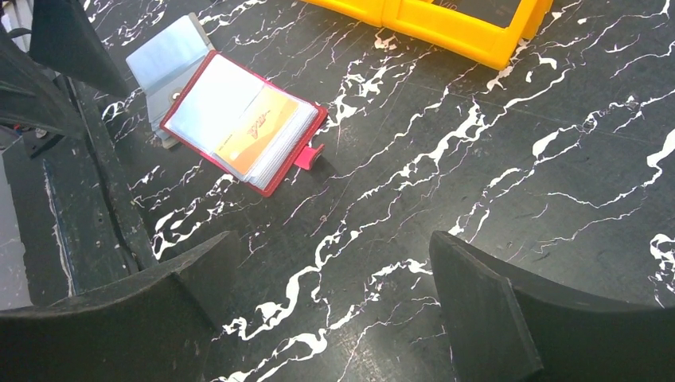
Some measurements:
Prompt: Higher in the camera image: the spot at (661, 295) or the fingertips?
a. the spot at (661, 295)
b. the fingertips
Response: b

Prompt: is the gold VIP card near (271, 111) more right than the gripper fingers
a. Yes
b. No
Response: b

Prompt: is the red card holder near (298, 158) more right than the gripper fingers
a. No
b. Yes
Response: a

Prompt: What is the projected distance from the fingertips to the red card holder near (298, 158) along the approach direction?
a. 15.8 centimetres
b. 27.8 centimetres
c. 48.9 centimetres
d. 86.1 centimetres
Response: a

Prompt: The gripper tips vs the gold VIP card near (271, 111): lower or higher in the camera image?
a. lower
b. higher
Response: a

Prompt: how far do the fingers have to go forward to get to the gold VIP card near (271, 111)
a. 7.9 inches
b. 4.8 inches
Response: a

